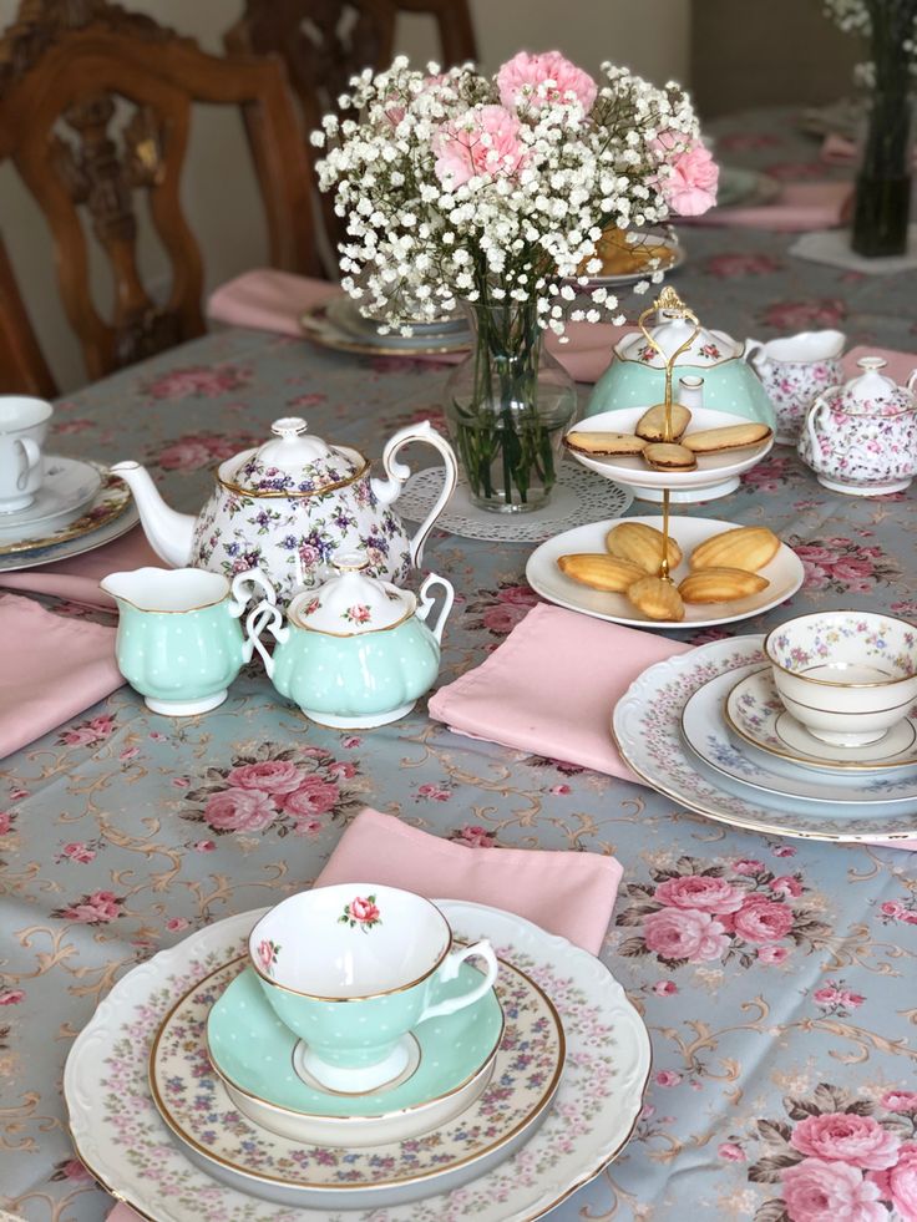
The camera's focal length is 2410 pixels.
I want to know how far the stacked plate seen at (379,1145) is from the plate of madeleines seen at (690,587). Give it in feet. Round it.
2 ft

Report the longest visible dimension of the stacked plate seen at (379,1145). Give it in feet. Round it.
1 ft

